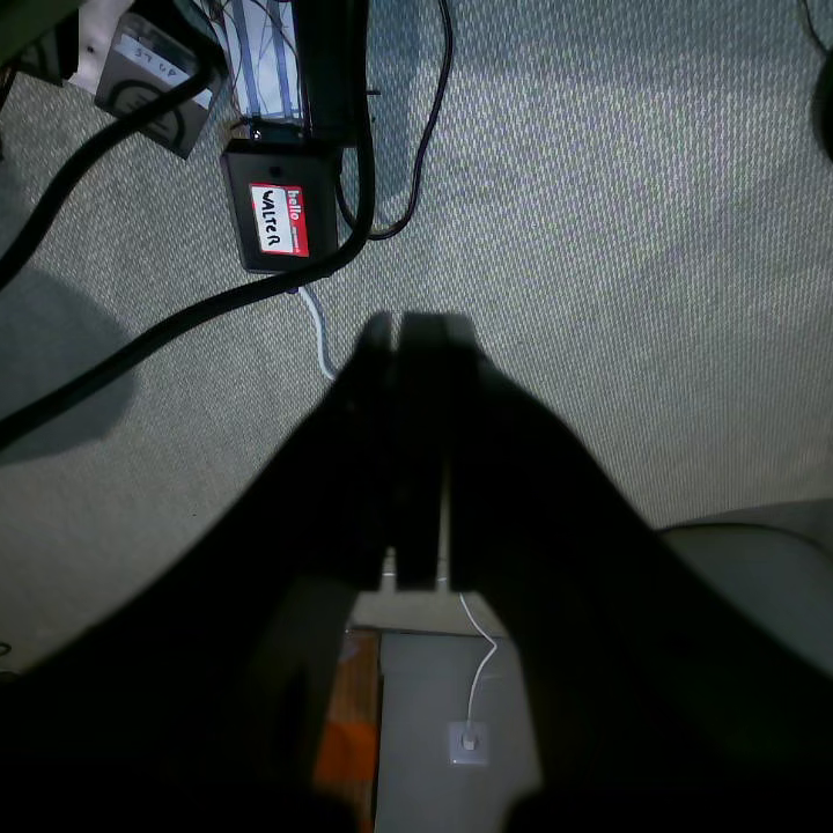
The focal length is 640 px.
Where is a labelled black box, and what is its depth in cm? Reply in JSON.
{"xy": [279, 218], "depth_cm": 59.9}
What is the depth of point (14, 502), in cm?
114.0
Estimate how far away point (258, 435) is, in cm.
101.1
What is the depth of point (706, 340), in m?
0.854
